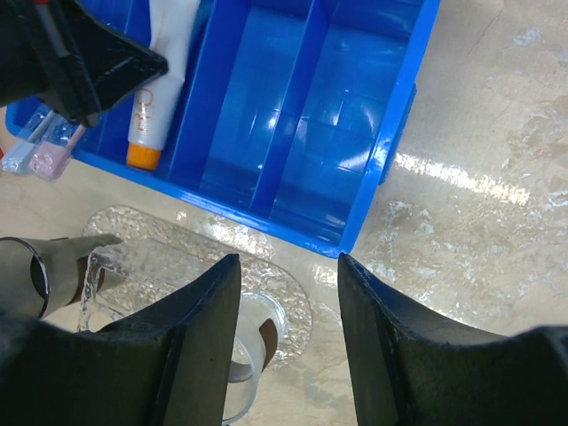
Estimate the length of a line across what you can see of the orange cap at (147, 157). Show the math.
Real size: about 2.6 cm
Opposite edges: (128, 153), (158, 160)
Size in pixels = sqrt((158 - 128)^2 + (160 - 153)^2) = 31 px
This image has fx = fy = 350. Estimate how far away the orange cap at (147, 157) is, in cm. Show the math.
Depth = focal length * real size / size in pixels = 350 * 2.6 / 31 = 29.4 cm
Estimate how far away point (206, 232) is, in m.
0.375
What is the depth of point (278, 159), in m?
0.315
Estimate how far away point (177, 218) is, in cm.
38.3
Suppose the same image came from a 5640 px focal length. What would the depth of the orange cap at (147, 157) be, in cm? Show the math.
Depth = focal length * real size / size in pixels = 5640 * 2.6 / 31 = 473.0 cm
